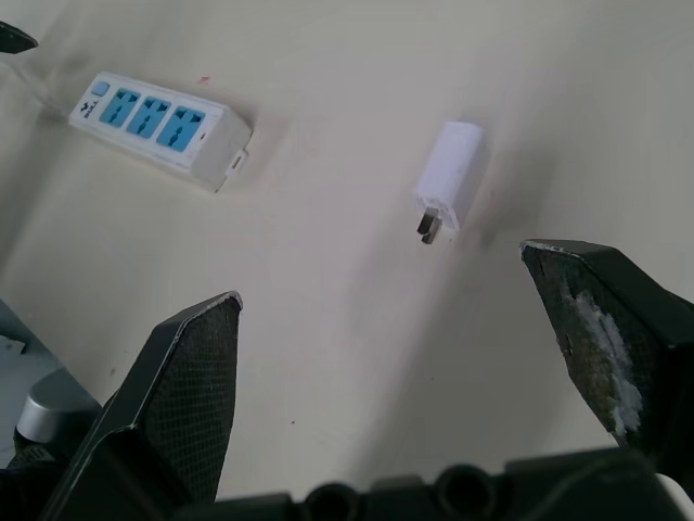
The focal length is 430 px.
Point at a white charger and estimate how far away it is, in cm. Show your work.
Pixel: (451, 178)
Edges: (424, 241), (475, 125)
Span in the image = sqrt((475 - 424)^2 + (241 - 125)^2) = 127 px
True span ≈ 6.5 cm
Depth = focal length * true span / span in the image = 430 * 6.5 / 127 = 22.0 cm
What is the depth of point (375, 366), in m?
0.225
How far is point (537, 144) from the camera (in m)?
0.240
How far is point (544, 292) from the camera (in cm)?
9.5
